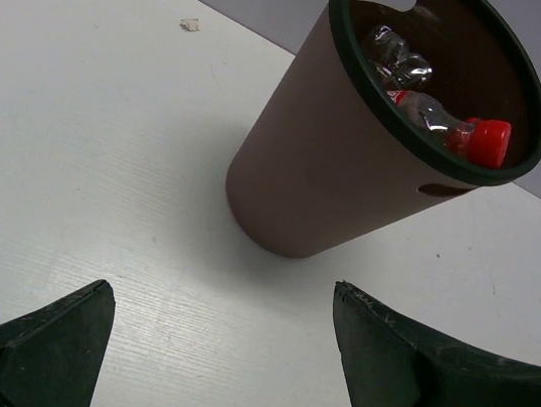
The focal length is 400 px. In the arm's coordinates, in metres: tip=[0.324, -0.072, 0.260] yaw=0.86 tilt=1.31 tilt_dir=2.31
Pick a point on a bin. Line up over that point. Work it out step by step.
Bin: at (331, 165)
Going straight down, the gripper lands at: (118, 359)
Error right in the picture ≈ 0.109 m
Error up in the picture ≈ 0.124 m
Picture right, in the arm's axes = (cos(yaw), sin(yaw)) = (cos(0.86), sin(0.86)) = (0.652, 0.758)
Picture up, in the arm's axes = (-sin(yaw), cos(yaw)) = (-0.758, 0.652)
Move = error right × picture right + error up × picture up = 0.109 × (0.652, 0.758) + 0.124 × (-0.758, 0.652) = (-0.023, 0.163) m
New position = tip + move = (0.324, -0.072) + (-0.023, 0.163) = (0.301, 0.091) m
Distance to move = √((-0.023)² + 0.163²) = 0.165 m
Lined up to begin with (within 0.02 m)? 0.165 ≥ 0.02, so no
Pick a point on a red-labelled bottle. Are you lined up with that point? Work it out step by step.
Red-labelled bottle: at (479, 140)
Going straight down, the gripper lands at: (118, 359)
Error right in the picture ≈ 0.172 m
Error up in the picture ≈ 0.118 m
Picture right, in the arm's axes = (cos(yaw), sin(yaw)) = (cos(0.86), sin(0.86)) = (0.652, 0.758)
Picture up, in the arm's axes = (-sin(yaw), cos(yaw)) = (-0.758, 0.652)
Move = error right × picture right + error up × picture up = 0.172 × (0.652, 0.758) + 0.118 × (-0.758, 0.652) = (0.023, 0.207) m
New position = tip + move = (0.324, -0.072) + (0.023, 0.207) = (0.347, 0.135) m
Distance to move = √(0.023² + 0.207²) = 0.208 m
Lined up (within 0.02 m)? 0.208 ≥ 0.02, so no
